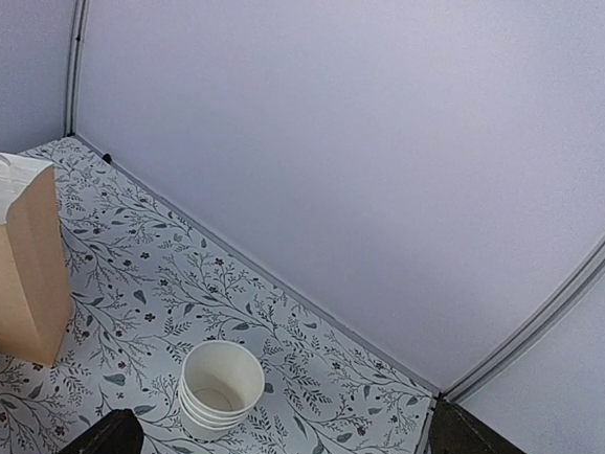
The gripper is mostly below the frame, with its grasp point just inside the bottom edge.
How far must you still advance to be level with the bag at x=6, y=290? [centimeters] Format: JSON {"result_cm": 19.7}
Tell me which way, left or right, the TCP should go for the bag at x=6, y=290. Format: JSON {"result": "left"}
